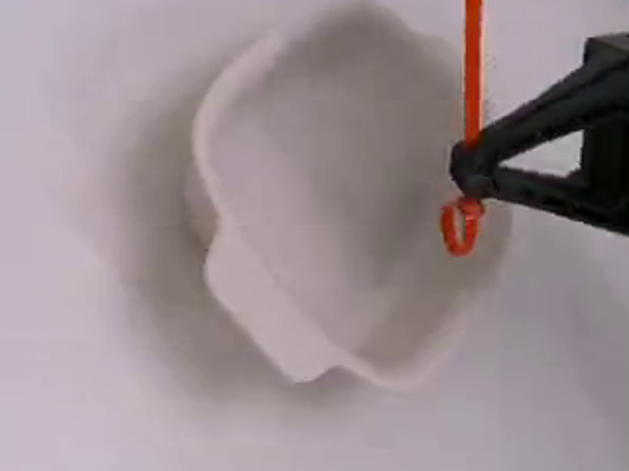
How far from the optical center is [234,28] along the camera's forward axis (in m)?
0.379

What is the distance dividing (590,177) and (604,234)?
0.264 m

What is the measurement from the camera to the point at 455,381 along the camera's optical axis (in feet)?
1.252

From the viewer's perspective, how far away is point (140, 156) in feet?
1.009

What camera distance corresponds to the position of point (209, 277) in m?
0.251

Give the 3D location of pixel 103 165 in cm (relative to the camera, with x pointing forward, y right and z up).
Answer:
(29.3, -8.0, 2.6)

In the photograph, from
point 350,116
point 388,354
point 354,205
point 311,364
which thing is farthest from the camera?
point 350,116

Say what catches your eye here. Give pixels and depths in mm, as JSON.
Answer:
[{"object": "white bin", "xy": [278, 309], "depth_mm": 265}]

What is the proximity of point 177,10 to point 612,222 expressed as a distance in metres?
0.211

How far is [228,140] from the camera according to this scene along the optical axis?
1.113ft

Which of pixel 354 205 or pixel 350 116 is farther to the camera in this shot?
pixel 350 116

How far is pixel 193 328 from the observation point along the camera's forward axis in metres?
0.289

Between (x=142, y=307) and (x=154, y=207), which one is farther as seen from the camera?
(x=154, y=207)

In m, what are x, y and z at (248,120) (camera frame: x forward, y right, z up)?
(0.351, -0.030, 0.051)

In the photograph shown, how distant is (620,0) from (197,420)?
715mm

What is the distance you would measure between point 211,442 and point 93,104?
5.44 inches

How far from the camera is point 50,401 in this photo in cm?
24.0

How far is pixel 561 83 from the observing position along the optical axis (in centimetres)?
31.1
